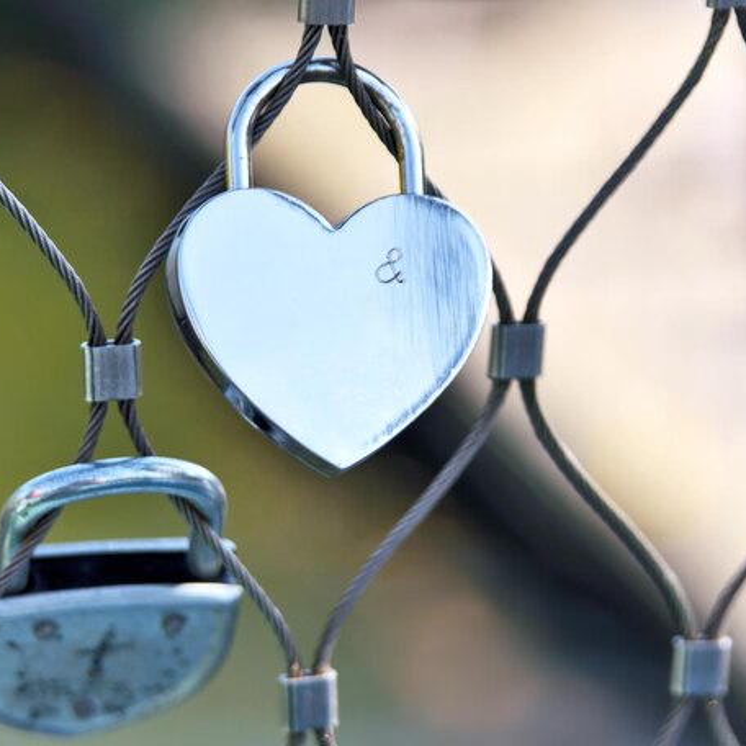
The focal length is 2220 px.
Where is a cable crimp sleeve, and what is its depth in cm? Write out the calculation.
Location: (701, 668)
Edges: (671, 692), (730, 642)
Size in pixels = sqrt((730 - 671)^2 + (692 - 642)^2) = 77 px
Actual size: about 1.3 cm
Distance = focal length * actual size / size in pixels = 2220 * 1.3 / 77 = 37.5 cm
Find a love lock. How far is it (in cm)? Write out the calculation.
Location: (328, 296)
Edges: (265, 74), (373, 450)
Size in pixels = sqrt((373 - 265)^2 + (450 - 74)^2) = 391 px
Actual size: about 5.4 cm
Distance = focal length * actual size / size in pixels = 2220 * 5.4 / 391 = 30.7 cm
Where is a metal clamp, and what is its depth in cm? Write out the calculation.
Location: (112, 372)
Edges: (90, 401), (136, 339)
Size in pixels = sqrt((136 - 90)^2 + (401 - 339)^2) = 77 px
Actual size: about 1.1 cm
Distance = focal length * actual size / size in pixels = 2220 * 1.1 / 77 = 31.7 cm
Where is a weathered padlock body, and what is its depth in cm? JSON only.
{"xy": [95, 637], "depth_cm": 32.7}
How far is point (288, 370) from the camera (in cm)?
30.6
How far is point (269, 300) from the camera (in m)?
0.305
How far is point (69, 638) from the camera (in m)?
0.326
